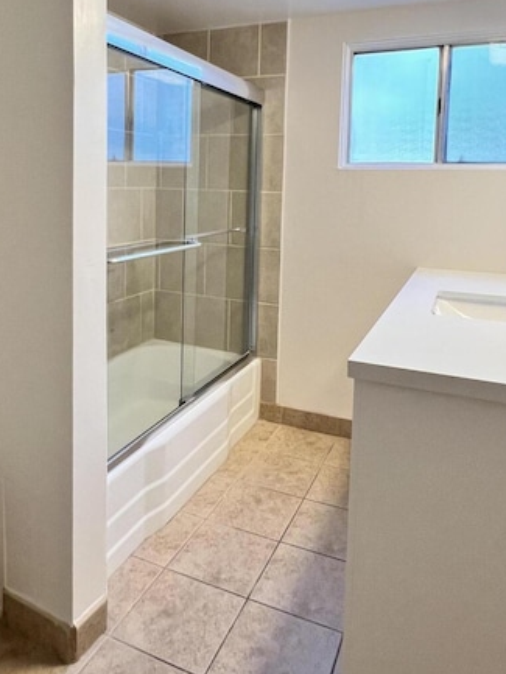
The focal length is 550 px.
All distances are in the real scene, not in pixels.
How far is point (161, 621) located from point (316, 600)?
0.50 metres

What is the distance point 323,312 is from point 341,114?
1028 mm

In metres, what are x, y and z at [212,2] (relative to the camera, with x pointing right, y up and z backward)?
(-0.19, 1.61, -2.36)

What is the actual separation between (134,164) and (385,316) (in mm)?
1589

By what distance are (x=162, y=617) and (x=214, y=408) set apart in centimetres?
93

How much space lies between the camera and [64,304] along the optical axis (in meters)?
1.45

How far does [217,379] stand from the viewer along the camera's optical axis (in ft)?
9.38

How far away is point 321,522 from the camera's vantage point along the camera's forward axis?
2.38m

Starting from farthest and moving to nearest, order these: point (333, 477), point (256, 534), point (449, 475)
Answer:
1. point (333, 477)
2. point (256, 534)
3. point (449, 475)

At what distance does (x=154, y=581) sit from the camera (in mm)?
2029

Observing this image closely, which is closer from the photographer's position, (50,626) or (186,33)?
(50,626)

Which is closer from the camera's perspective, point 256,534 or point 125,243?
point 256,534

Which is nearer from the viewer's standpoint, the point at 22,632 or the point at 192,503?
the point at 22,632

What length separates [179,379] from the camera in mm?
2709

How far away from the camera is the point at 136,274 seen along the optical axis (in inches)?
107

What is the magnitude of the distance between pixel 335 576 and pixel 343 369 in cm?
111

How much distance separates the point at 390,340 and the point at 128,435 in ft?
3.88

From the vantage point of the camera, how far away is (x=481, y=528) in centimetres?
130

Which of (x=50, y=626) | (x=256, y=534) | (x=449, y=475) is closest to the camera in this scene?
(x=449, y=475)

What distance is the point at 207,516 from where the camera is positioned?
2389mm

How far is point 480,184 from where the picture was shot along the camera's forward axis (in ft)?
8.18

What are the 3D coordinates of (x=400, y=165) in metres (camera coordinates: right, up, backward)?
(0.72, 0.86, -2.61)

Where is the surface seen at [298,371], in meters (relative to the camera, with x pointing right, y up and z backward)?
(0.24, -0.15, -3.08)
